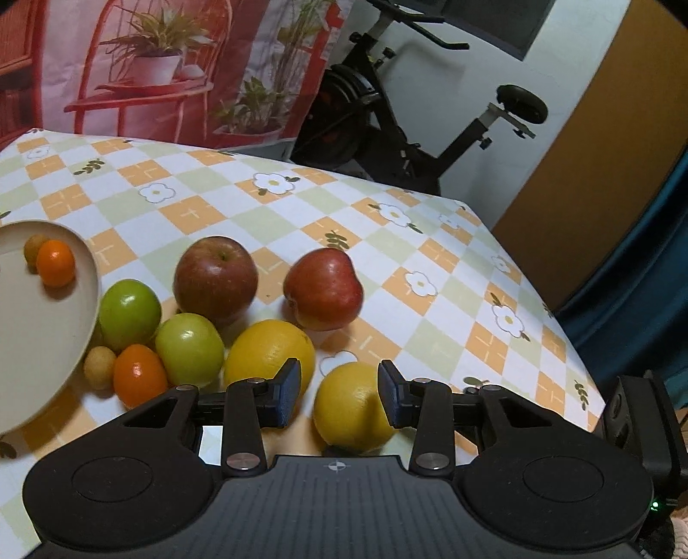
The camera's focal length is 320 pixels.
From the viewpoint of this photo, the surface at <154, 50> is 21.0 inches away.
The distance from the cream plate at <88, 275> to the surface at <154, 50> is 28.6 inches.
Depth comparison of the surface at <271, 123> and the cream plate at <88, 275>: the farther is the surface at <271, 123>.
The picture puts the surface at <520, 80> at a depth of 38.9 inches.
